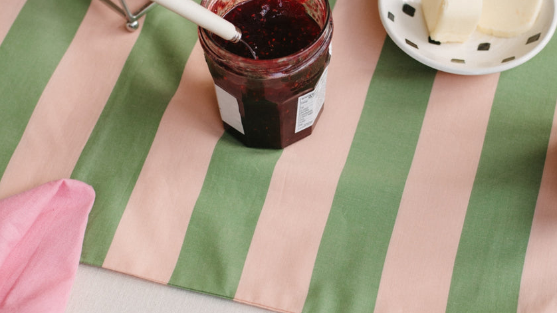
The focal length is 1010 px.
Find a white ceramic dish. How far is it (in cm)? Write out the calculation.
Pixel: (477, 44)
Edge pixels: (381, 19), (556, 15)
Span in the image = sqrt((556 - 381)^2 + (19 - 15)^2) = 175 px
Real span: about 10.3 cm
Distance from the camera = focal length * real span / span in the image = 1010 * 10.3 / 175 = 59.4 cm
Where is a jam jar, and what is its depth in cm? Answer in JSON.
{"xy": [270, 52], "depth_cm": 53.5}
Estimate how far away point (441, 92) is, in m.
0.596
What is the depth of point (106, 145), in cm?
57.8
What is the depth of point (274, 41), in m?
0.537
